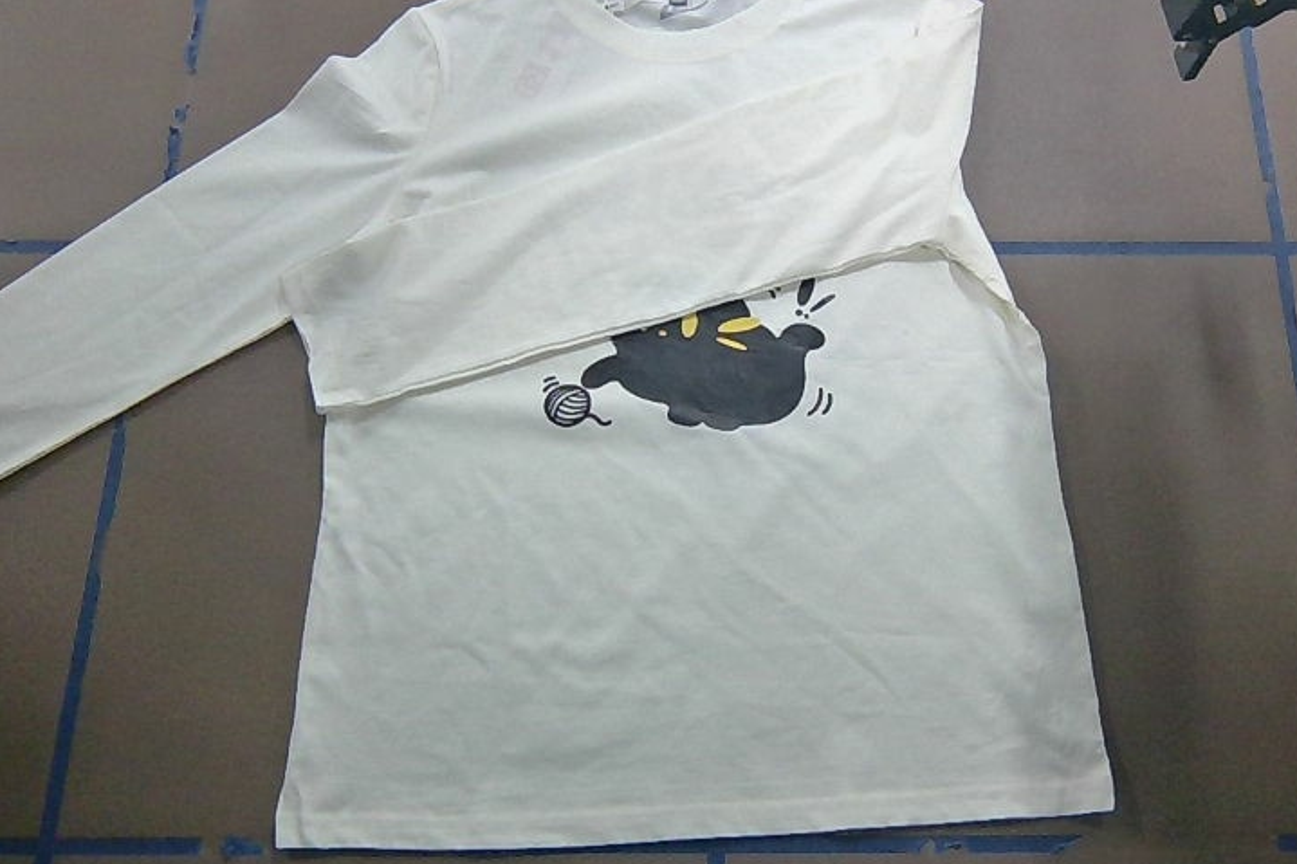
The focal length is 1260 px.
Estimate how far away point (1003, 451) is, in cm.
84.3
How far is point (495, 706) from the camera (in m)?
0.783
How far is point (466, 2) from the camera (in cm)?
96.9
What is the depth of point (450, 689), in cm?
78.7
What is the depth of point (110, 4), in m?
0.972
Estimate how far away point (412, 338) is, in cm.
86.0
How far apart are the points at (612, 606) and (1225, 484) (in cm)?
41.3
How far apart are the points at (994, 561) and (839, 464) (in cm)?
11.9
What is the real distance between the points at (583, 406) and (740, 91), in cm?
27.0
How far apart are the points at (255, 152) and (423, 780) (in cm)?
46.7
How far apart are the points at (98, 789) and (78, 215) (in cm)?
40.2
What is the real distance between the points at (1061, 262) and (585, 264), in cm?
33.8
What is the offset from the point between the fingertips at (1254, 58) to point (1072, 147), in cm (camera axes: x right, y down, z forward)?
-6.9, 2.1, 16.4
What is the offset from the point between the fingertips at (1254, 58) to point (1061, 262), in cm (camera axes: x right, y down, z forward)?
-8.6, 11.0, 13.0
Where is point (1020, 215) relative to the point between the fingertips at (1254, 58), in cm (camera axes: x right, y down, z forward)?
-11.3, 7.5, 13.9
